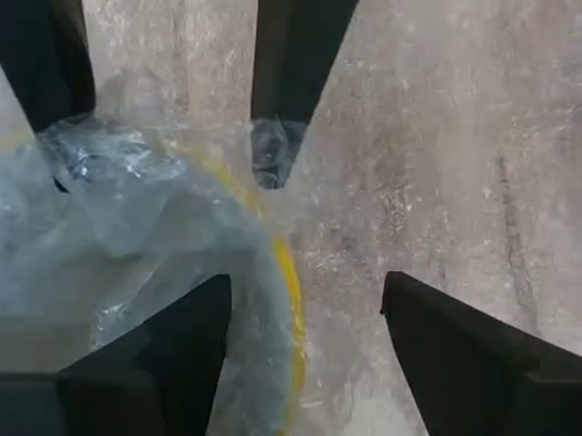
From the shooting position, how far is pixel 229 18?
0.19 m

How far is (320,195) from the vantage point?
19.1cm

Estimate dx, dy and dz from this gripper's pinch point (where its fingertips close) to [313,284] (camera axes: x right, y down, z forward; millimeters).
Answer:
(6, 12, 78)

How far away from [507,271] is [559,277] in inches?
1.13

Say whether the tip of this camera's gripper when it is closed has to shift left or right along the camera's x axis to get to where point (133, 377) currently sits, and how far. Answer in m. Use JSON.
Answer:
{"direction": "left", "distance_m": 0.025}

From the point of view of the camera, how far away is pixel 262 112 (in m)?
0.09

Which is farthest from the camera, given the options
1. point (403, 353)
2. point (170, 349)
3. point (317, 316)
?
point (317, 316)

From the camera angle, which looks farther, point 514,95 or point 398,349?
point 514,95

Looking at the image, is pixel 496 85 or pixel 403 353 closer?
pixel 403 353

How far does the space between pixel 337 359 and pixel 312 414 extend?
0.03 m

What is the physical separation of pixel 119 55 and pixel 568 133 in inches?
9.06

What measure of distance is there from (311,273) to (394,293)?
0.09 meters

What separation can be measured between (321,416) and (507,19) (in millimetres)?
222

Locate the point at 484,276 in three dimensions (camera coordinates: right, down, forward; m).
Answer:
(0.096, 0.029, 0.200)

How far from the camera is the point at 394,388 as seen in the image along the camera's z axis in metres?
0.19

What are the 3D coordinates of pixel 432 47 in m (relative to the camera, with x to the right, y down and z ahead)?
(0.072, -0.087, 0.204)

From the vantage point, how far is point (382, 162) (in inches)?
7.74

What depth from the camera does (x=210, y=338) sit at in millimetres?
81

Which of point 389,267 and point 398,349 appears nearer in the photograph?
point 398,349

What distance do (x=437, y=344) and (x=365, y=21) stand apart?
0.568ft

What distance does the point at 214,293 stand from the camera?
8.8cm

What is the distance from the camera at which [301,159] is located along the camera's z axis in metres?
0.19

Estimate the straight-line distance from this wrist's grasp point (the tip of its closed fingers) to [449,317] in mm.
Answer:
41

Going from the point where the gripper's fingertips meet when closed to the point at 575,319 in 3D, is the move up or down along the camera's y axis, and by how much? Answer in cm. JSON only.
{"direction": "down", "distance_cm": 3.2}

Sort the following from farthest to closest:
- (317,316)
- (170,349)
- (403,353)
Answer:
1. (317,316)
2. (403,353)
3. (170,349)

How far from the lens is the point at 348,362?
0.613ft

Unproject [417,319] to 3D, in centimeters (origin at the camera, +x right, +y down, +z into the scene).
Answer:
(2.8, 2.2, 8.8)
